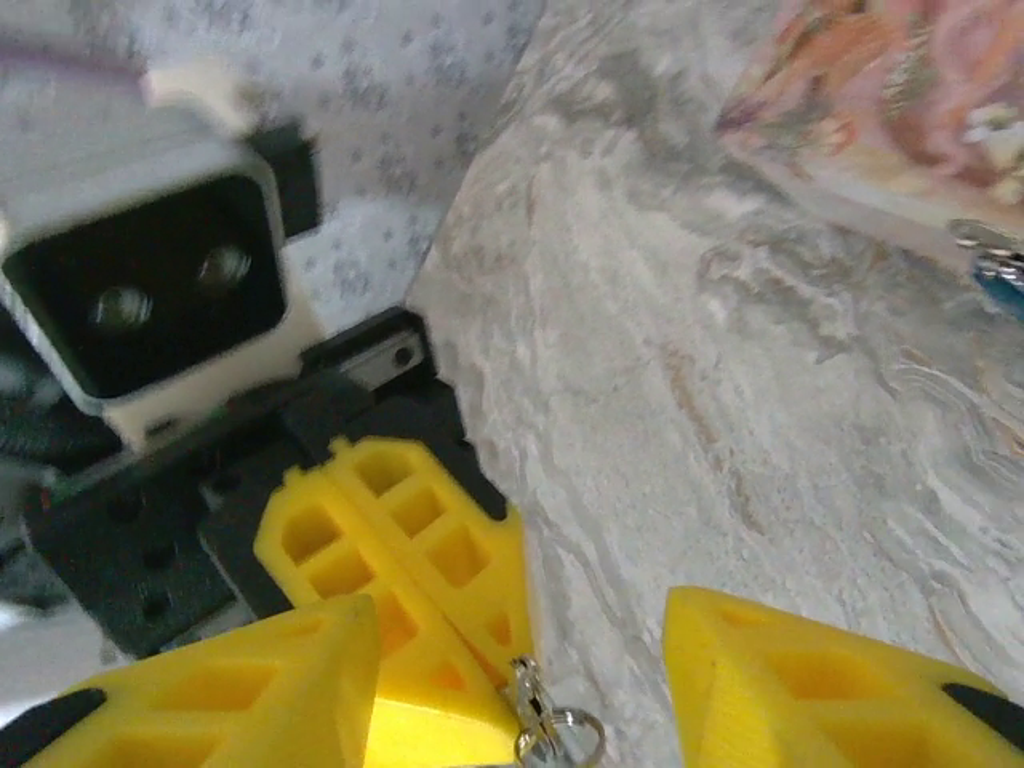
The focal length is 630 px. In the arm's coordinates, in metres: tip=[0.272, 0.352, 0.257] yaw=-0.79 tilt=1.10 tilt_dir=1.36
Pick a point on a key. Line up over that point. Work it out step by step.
Key: at (525, 698)
Where the gripper would land: (966, 630)
Offset right in the image ≈ -0.014 m
Offset up in the image ≈ -0.011 m
Image right, in the arm's axes = (cos(yaw), sin(yaw)) = (cos(-0.79), sin(-0.79)) = (0.704, -0.710)
Image up, in the arm's axes = (-sin(yaw), cos(yaw)) = (0.710, 0.704)
Move = offset right × image right + offset up × image up = -0.014 × (0.704, -0.710) + (-0.011) × (0.710, 0.704) = (-0.018, 0.002) m
Goal = tip + move = (0.272, 0.352) + (-0.018, 0.002) = (0.254, 0.354) m
Distance to move = √((-0.018)² + 0.002²) = 0.018 m
Lined up before moving (within 0.02 m)? 0.018 < 0.02, so yes
